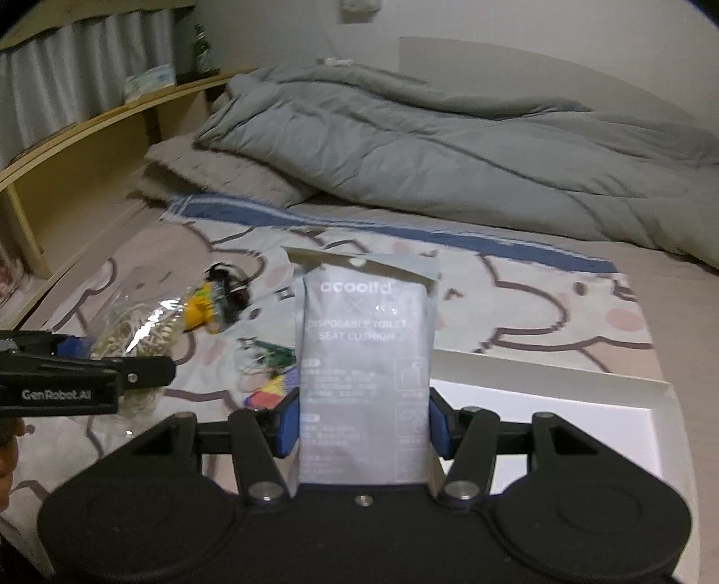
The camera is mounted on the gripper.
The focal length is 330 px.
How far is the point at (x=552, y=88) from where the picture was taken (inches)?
31.2 in
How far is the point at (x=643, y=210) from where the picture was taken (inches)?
20.9 in
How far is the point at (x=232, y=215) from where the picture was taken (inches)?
25.0 in
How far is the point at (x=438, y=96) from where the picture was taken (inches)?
30.3 in
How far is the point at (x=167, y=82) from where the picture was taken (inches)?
28.4 in
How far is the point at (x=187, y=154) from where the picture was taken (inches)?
25.2 in
